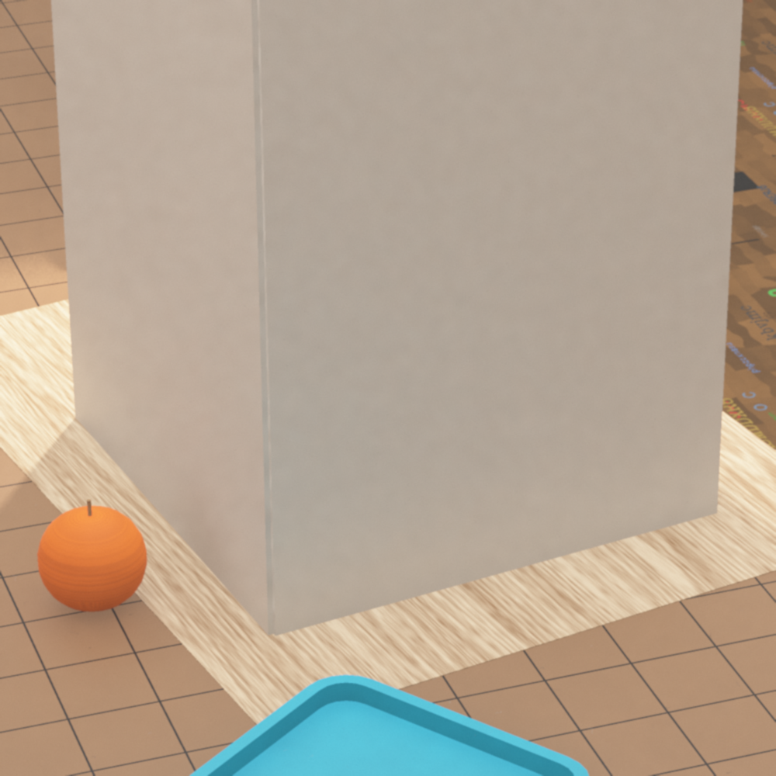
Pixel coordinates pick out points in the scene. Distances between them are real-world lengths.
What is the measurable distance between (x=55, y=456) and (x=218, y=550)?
0.616ft

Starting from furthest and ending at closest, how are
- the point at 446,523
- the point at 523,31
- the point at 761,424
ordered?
the point at 761,424
the point at 446,523
the point at 523,31

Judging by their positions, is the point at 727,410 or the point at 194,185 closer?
the point at 194,185

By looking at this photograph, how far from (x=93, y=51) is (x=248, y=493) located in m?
0.28

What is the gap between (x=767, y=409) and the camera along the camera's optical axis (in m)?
3.53

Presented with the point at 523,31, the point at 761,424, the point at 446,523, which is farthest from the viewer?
the point at 761,424

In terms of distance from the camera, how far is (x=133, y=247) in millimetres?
1961

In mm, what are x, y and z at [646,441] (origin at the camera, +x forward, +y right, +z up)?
(1970, 155, -32)

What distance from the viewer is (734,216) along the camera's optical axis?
394.7cm

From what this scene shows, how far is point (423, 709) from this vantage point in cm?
180.9

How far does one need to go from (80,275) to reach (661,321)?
377 mm

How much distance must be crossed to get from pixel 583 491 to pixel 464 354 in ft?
0.46

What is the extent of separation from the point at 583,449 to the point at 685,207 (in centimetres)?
15.9

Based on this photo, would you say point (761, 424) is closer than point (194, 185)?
No

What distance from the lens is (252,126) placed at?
1752 mm

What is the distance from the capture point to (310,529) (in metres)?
1.88

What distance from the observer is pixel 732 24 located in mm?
1865

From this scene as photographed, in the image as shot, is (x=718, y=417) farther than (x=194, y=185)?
Yes

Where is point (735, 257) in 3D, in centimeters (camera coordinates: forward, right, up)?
(385.1, 40.7, 15.3)

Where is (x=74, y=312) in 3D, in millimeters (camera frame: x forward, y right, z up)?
(2087, -199, 48)

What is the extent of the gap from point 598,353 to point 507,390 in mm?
61

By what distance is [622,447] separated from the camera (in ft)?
6.44

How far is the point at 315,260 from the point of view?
1.80 m
